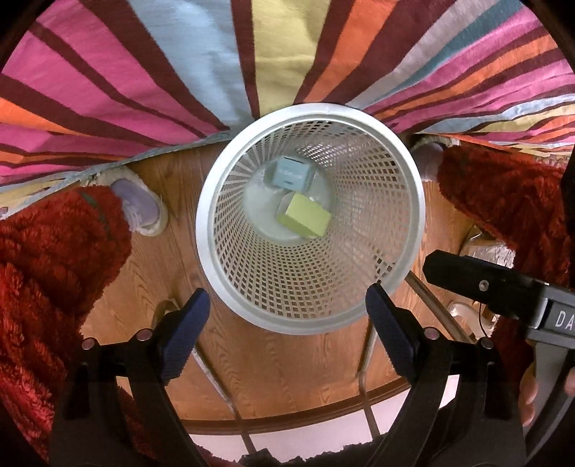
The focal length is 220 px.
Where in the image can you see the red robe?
(47, 259)

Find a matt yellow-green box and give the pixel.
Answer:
(304, 214)

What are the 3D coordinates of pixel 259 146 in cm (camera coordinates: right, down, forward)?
(-2.9, -9.1, 21.7)

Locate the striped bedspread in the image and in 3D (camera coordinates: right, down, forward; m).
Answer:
(144, 72), at (-0.065, -0.074, 0.064)

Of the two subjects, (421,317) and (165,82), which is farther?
(421,317)

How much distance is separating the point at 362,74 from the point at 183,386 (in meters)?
0.841

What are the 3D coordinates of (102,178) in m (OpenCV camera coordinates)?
(-0.288, -0.087, 0.247)

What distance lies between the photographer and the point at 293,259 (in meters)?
0.380

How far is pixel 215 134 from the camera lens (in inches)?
8.62

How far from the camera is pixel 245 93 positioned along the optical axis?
119 mm

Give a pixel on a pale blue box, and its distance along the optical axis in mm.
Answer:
[290,175], 330 mm

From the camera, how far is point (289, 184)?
33.1 cm

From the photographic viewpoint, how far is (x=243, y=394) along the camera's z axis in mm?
592

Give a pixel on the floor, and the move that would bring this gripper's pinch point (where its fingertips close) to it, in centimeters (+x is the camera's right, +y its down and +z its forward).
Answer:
(288, 363), offset (0.2, 34.3, 43.7)

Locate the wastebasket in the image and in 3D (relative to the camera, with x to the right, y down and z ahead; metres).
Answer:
(395, 223), at (0.141, -0.014, 0.265)

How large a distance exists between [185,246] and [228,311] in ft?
0.592

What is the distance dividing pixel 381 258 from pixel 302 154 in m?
0.202

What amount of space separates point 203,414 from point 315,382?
1.561 feet

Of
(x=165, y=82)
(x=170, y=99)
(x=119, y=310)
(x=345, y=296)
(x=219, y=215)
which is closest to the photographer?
(x=165, y=82)

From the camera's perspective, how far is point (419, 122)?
216 millimetres

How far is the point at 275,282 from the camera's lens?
30.3cm

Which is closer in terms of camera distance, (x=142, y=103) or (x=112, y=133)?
(x=142, y=103)

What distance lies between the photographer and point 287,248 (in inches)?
16.21
